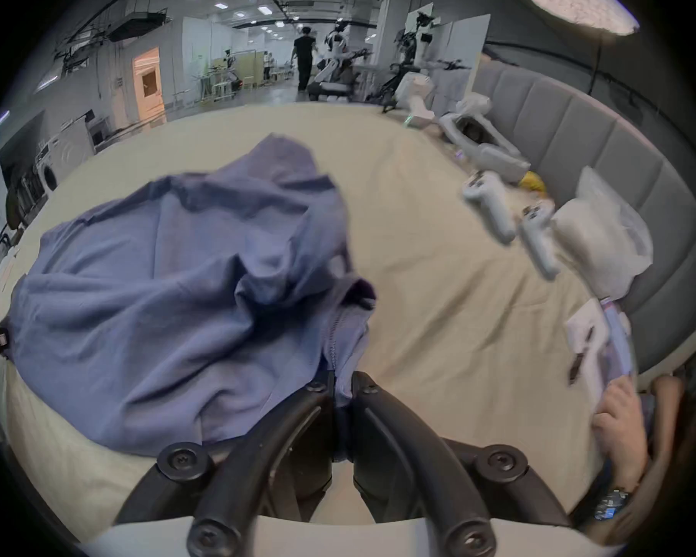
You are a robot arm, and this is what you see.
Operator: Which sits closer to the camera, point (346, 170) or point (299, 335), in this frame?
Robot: Point (299, 335) is closer to the camera.
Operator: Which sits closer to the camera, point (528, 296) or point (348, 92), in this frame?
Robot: Point (528, 296) is closer to the camera.
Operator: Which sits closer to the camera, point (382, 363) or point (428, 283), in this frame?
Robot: Point (382, 363) is closer to the camera.
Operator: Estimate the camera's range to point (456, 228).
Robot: 19.9 cm.
